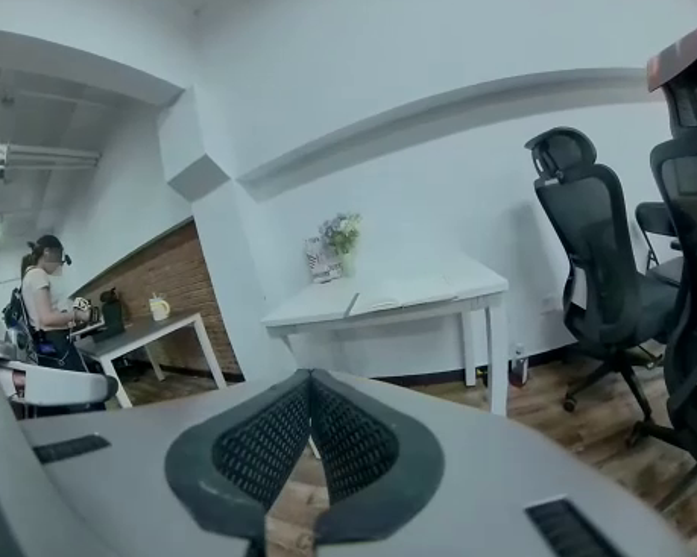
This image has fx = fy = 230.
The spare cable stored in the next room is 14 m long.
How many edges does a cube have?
A cube has 12 edges.
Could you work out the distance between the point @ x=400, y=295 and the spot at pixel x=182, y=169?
52.5 inches
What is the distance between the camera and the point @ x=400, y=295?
26.9 inches
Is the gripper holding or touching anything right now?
No, there's nothing visible between its fingers.
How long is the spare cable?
14 m
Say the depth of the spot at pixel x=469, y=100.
35.9 inches
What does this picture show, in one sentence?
A gripper's-eye view of an office-like room with tables, black chairs and a person working off to the left.
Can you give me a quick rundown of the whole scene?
It's a wide-angle view of a white-walled room with a wood-look floor, with a white table against the wall holding flowers and an open book or papers. Black mesh office chairs are on the right, and a person in a cap stands at another table on the left near a brick-patterned wall. The dark gripper fingers are in the foreground.
